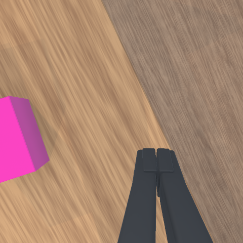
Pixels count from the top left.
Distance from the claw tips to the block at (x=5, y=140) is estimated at 16.0 cm.
